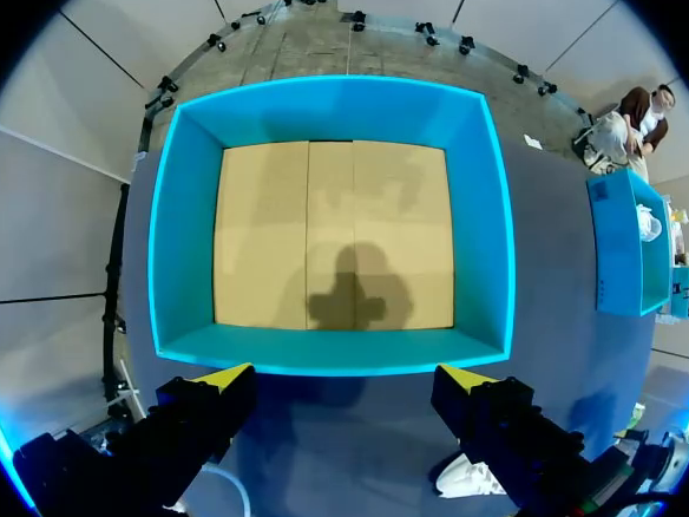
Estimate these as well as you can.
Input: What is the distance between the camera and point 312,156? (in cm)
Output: About 34.9 cm from the camera.
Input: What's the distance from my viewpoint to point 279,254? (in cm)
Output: 34.1 cm or so.
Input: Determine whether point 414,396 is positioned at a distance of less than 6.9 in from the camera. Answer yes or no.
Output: no
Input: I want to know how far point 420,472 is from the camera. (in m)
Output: Maybe 0.320 m.
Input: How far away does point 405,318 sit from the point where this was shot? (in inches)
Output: 13.2 in.
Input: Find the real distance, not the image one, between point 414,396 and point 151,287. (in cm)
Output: I'd say 38.3 cm.
